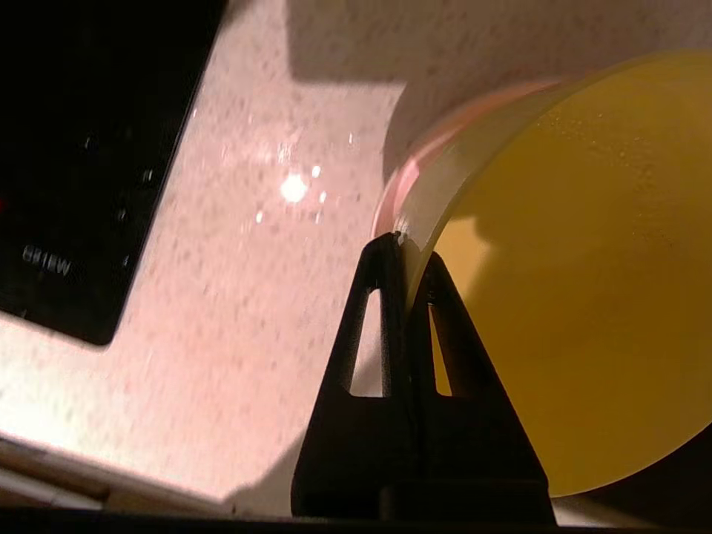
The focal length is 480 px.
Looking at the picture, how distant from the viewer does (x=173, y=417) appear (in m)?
0.28

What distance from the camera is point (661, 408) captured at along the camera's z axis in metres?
0.17

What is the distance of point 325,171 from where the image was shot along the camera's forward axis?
0.21m

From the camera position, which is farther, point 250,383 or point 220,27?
point 250,383

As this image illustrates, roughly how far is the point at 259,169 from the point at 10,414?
0.705ft

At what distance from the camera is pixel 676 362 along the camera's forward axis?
7.00 inches

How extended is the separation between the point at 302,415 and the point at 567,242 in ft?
0.57

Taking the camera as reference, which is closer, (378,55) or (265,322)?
(378,55)

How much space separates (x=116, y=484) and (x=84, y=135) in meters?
0.23

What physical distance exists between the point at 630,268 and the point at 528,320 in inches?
1.72

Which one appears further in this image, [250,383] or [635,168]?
[250,383]

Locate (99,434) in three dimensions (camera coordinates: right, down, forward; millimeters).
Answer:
(-155, 101, 285)

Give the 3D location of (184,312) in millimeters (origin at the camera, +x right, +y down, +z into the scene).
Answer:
(-88, 23, 245)

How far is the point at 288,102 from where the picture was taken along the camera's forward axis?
196mm

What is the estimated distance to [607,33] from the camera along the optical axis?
0.19 metres

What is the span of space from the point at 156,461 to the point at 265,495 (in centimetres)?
7.5

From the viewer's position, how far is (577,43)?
190mm

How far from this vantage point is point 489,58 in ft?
0.63

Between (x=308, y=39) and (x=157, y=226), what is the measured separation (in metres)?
0.11

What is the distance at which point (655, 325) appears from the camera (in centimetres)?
18.5

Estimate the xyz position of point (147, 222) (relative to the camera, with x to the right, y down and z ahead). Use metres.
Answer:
(-0.095, -0.020, 0.219)
